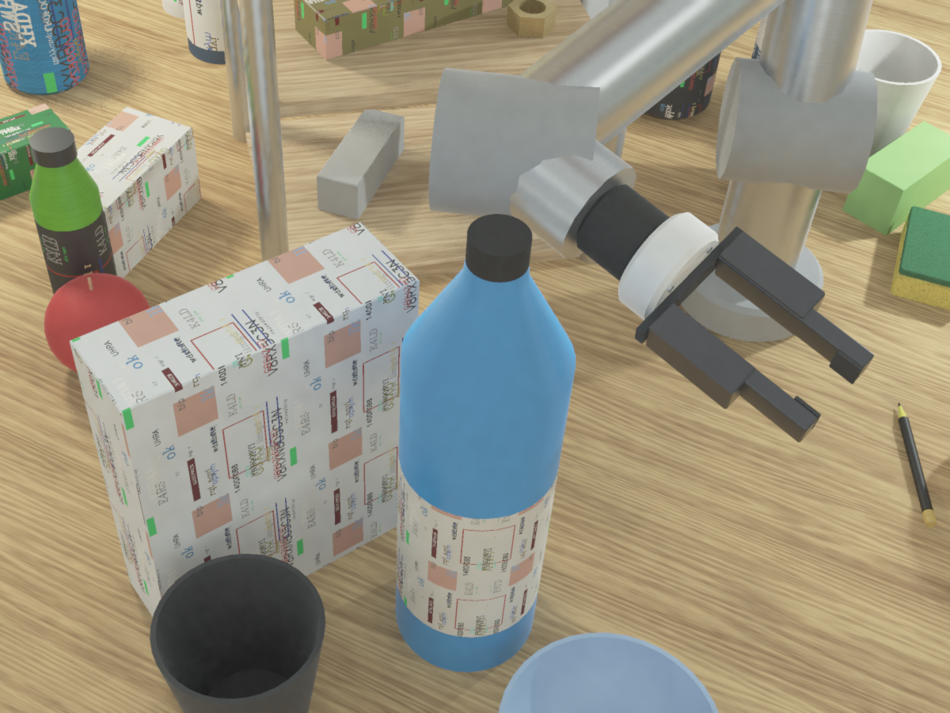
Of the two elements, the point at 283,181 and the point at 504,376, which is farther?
the point at 283,181

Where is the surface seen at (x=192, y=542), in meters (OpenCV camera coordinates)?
(-0.160, 0.105, 0.696)

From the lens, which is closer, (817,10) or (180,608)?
(180,608)

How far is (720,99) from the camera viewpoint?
120.9cm

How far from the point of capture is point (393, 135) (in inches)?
41.64

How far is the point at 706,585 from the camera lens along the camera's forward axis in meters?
0.81

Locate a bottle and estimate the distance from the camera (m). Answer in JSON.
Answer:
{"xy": [479, 454], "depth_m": 0.605}

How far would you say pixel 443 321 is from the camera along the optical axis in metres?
0.58

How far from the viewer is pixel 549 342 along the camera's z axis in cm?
59.1

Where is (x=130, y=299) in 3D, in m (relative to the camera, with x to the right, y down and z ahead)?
(-0.245, -0.040, 0.875)

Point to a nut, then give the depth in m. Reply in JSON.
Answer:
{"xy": [531, 17], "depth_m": 0.918}

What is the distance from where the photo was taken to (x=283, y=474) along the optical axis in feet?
2.33

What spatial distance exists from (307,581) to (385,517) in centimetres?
14.0

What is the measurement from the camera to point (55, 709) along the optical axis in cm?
72.0

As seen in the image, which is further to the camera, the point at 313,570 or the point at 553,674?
the point at 313,570

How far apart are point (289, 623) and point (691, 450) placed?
33.2 cm

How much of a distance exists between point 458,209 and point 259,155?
19.0 centimetres

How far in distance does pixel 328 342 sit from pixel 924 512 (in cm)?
45.1

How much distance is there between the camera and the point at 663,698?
28.78 inches
